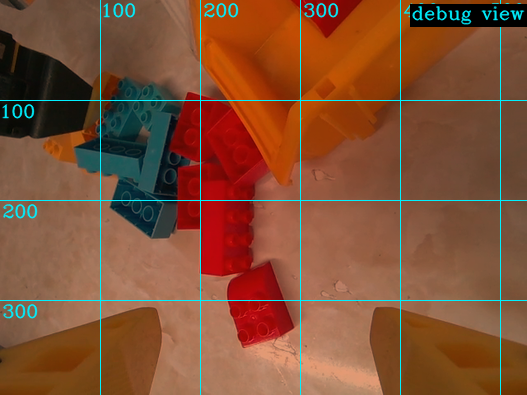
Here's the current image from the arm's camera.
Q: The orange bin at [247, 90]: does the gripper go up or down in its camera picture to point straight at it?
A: up
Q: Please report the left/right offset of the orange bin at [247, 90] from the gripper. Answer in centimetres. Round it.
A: 1 cm to the left
